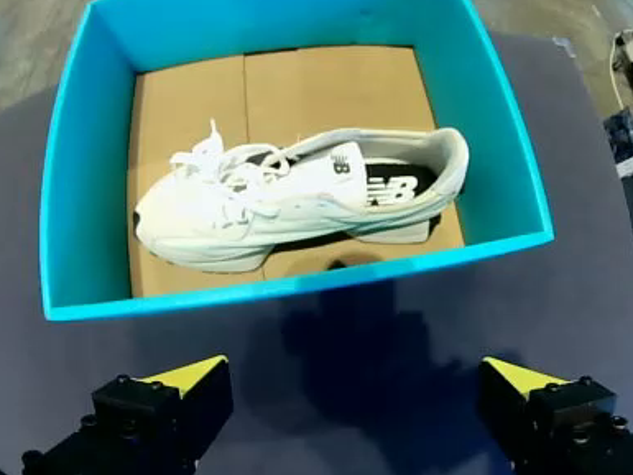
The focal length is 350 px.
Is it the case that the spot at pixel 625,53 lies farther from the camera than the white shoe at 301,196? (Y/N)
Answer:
Y
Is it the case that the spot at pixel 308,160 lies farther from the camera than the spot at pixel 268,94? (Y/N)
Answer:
N
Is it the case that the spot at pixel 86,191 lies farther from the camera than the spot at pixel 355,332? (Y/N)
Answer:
N
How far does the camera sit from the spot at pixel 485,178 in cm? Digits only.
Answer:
28.4
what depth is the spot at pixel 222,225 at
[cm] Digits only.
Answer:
25.8
